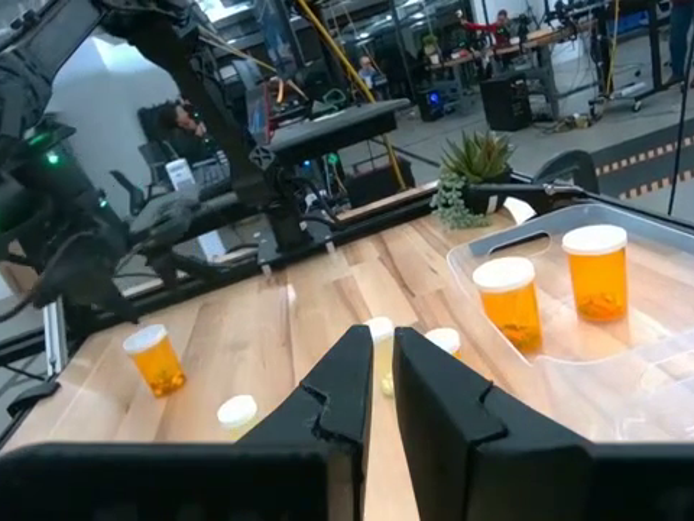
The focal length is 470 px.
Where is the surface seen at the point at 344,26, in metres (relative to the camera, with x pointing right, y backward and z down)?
(-0.020, -4.058, -2.039)

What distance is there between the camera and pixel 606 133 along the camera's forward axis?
383.3 centimetres

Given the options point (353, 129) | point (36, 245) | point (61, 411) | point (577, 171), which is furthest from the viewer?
point (353, 129)

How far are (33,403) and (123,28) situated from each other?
1.556ft

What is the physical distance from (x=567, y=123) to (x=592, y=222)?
442.8cm

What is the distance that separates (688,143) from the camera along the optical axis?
3113 mm

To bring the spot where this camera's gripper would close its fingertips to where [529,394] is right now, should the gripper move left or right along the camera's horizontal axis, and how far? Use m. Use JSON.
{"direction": "right", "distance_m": 0.123}

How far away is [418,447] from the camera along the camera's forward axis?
0.280 feet

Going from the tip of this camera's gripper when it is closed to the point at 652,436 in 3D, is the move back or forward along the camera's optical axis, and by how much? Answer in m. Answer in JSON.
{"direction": "forward", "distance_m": 0.148}

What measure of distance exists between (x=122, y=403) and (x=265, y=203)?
33.5cm

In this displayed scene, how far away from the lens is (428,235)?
2.255ft

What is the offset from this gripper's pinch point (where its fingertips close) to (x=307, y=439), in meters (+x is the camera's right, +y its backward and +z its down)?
(-0.015, 0.052, 0.003)

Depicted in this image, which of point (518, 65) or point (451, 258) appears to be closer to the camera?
point (451, 258)

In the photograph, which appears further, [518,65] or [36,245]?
[518,65]

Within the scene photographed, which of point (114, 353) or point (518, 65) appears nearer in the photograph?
point (114, 353)

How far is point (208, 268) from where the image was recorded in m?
0.759

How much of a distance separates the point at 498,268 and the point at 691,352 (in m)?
0.150

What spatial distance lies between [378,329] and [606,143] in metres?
3.863

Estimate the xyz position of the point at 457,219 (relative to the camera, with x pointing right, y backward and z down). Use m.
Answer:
(0.159, -0.672, -0.059)

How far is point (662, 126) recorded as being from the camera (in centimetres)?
352.4

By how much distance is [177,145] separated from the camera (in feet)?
12.943

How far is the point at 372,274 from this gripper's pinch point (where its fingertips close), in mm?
512

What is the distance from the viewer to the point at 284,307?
2.005 feet

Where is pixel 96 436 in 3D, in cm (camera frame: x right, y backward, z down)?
(-25.4, -46.5, 17.8)

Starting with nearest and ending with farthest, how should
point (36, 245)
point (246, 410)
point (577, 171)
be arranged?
point (246, 410), point (36, 245), point (577, 171)

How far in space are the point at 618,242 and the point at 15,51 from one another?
1.760 ft

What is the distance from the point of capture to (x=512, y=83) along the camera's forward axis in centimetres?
429.8
